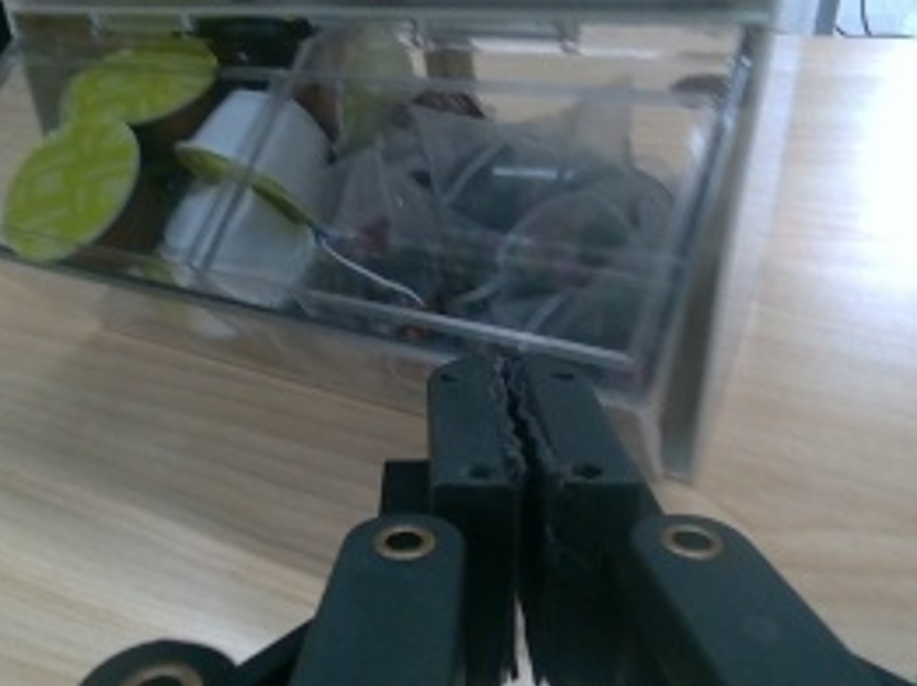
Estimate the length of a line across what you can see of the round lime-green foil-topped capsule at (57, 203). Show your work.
True span ≈ 5.3 cm
Endpoints: (14, 248), (132, 129)
Span in pixels = √((132 − 14)² + (248 − 129)²) = 168 px
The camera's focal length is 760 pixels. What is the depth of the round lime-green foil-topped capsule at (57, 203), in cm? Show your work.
Depth = focal length × true span / span in pixels = 760 × 5.3 / 168 = 24.0 cm
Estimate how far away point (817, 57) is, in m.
0.44
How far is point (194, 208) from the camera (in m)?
0.25
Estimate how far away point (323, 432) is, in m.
0.27
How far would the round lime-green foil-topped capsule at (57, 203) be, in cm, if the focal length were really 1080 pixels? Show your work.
Depth = focal length × true span / span in pixels = 1080 × 5.3 / 168 = 34.1 cm
